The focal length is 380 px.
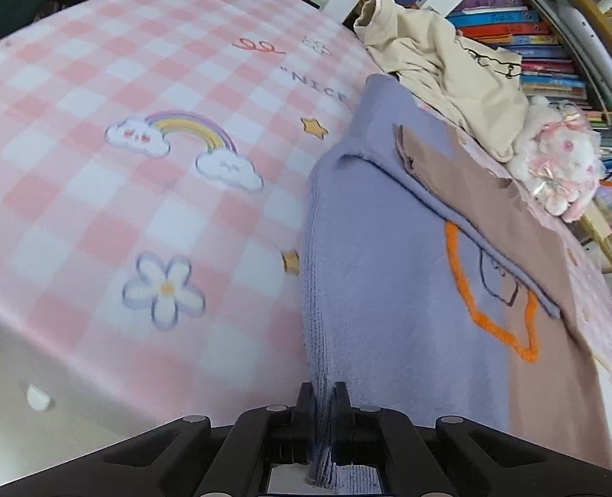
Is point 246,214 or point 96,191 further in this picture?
point 246,214

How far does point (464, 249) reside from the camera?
297mm

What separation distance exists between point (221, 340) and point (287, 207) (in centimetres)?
10.1

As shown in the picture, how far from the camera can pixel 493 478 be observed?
56 mm

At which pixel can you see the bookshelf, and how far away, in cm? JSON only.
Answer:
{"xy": [530, 42], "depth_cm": 51.4}

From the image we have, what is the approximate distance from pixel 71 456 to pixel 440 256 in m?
0.259

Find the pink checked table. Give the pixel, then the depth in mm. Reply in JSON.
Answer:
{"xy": [99, 204], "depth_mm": 173}

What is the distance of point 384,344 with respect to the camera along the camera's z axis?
194 millimetres

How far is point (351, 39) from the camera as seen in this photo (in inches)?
19.79

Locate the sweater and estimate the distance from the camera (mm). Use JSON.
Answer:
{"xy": [378, 280], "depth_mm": 219}

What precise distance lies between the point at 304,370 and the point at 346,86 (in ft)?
1.041

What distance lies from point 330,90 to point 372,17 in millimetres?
221

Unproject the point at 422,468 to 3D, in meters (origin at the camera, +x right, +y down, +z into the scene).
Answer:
(0.023, 0.044, 0.064)

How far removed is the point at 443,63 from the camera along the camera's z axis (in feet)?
1.608

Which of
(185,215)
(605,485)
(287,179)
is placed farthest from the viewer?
(287,179)

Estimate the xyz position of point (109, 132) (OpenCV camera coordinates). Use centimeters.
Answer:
(-11.8, -7.3, 19.9)

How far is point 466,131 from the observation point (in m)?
0.530

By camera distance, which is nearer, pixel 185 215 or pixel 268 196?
pixel 185 215

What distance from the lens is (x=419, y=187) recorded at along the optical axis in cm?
29.3

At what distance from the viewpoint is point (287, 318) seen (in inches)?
7.61
